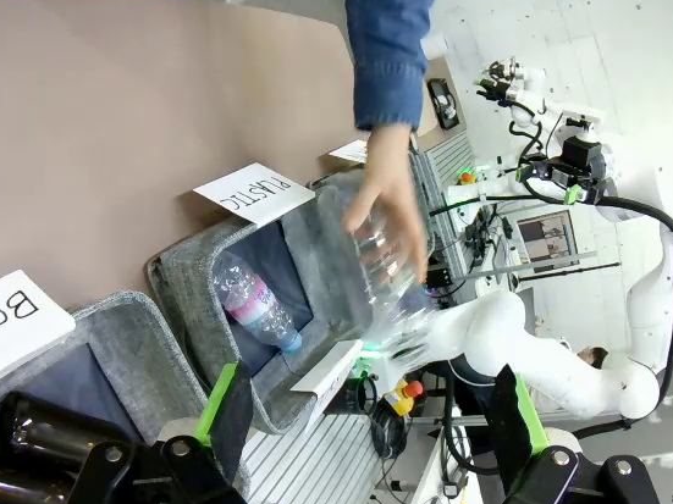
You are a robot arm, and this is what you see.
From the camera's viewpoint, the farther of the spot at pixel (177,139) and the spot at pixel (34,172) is the spot at pixel (177,139).
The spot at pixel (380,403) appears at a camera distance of nine hundred thirty millimetres.
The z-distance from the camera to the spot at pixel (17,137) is three hundred twenty-eight millimetres.
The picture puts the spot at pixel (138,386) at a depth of three hundred eighty-six millimetres.
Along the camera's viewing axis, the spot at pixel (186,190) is five hundred eighteen millimetres out.
